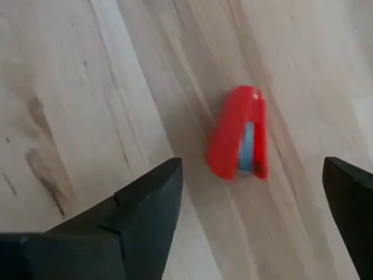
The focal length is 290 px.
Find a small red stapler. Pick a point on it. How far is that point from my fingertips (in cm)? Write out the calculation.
Where the fingertips would meet: pixel (258, 168), depth ≈ 10.9 cm
Small red stapler: pixel (239, 144), depth ≈ 11.7 cm
Ahead = object depth − fingertip depth = 11.7 − 10.9 = 0.8 cm
Right of the fingertips ≈ -0.7 cm
Down from the fingertips ≈ -0.9 cm
Total distance = √(ahead² + right² + down²) = √(0.8² + (-0.7)² + (-0.9)²) = 1.4 cm
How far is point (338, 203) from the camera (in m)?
0.09
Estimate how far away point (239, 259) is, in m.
0.13
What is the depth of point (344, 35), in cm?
14.3
